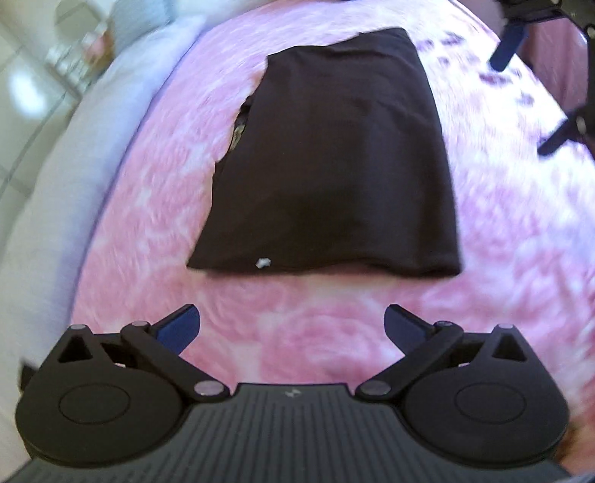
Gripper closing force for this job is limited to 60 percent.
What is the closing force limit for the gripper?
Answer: 60 percent.
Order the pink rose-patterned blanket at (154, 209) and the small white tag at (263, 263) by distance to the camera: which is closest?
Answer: The small white tag.
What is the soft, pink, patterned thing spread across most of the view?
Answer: It is a bed covering with a pink floral pattern.
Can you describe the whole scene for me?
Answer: A folded dark brown piece of clothing lies on a bed covered in pink, floral-patterned fabric. The black jaws of a gripper reach in from the bottom, and part of another gripper shows at the top right. Pale bedding runs along the left side, with a tiled floor beyond it.
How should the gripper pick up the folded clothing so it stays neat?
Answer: Grip all the folded layers together and lift slowly so they don't come apart.
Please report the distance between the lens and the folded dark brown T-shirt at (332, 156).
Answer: 13.1 in.
